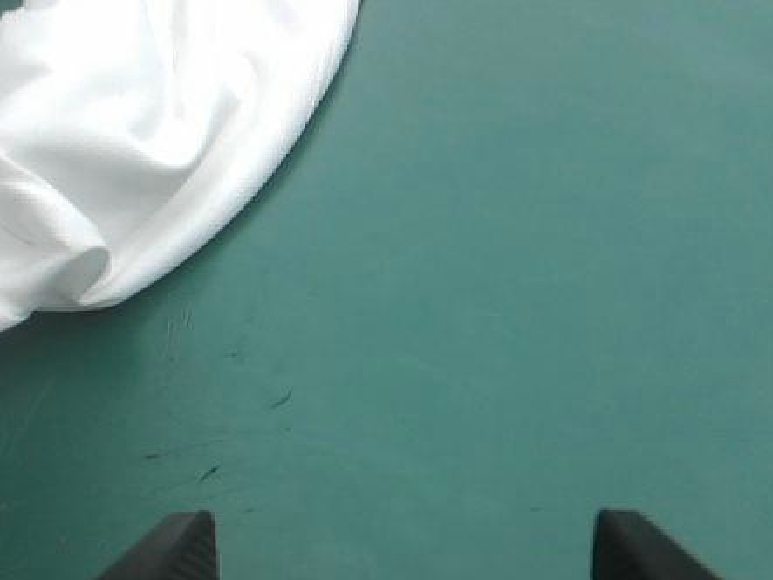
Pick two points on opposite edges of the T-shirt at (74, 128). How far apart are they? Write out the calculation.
Physical size: about 9.8 cm
Edge pixels: (22, 3), (143, 289)
Size in the image = sqrt((143 - 22)^2 + (289 - 3)^2) = 311 px
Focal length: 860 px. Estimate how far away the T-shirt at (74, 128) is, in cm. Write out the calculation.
Depth = focal length * physical size / size in the image = 860 * 9.8 / 311 = 27.1 cm
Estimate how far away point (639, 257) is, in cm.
32.4
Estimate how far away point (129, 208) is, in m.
0.295
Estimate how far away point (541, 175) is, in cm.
33.8
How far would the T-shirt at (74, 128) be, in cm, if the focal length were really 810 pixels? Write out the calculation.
Depth = focal length * physical size / size in the image = 810 * 9.8 / 311 = 25.5 cm
